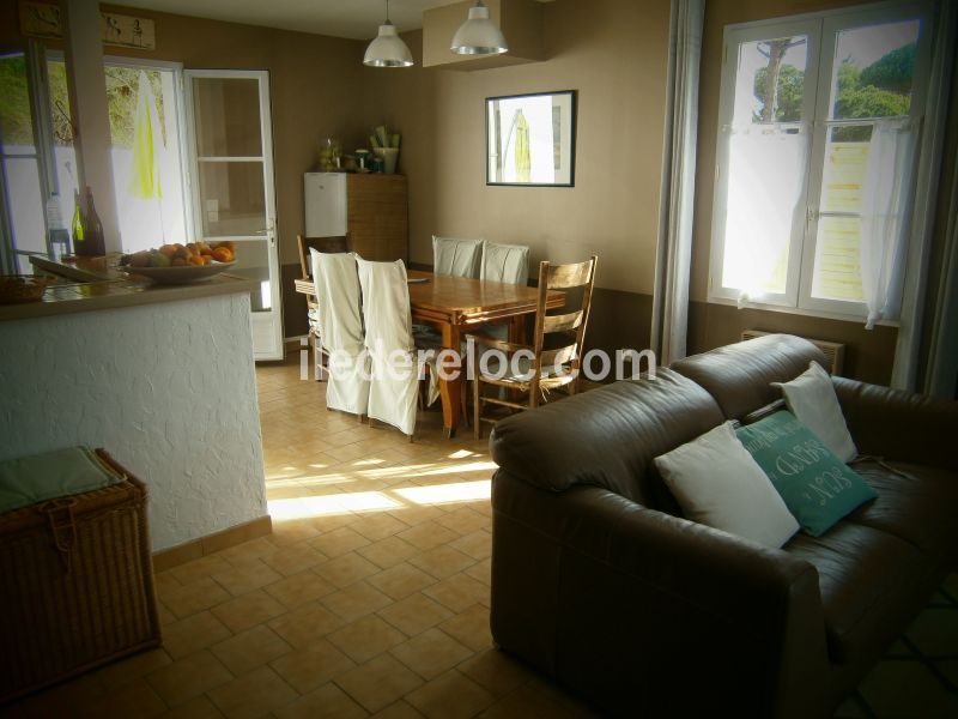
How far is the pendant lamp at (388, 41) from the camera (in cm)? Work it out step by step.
Endpoints: (362, 60), (413, 60)
Physical span ≈ 30.5 cm
Apparent span = 413 − 362 = 51 px
Focal length ≈ 730 px
Distance from the camera = focal length × physical span / apparent span = 730 × 30.5 / 51 = 436.6 cm
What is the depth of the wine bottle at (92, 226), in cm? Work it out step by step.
Endpoints: (89, 187), (88, 257)
Physical span ≈ 31.2 cm
Apparent span = √((89 − 88)² + (257 − 187)²) = 70 px
Distance from the camera = focal length × physical span / apparent span = 730 × 31.2 / 70 = 325.4 cm
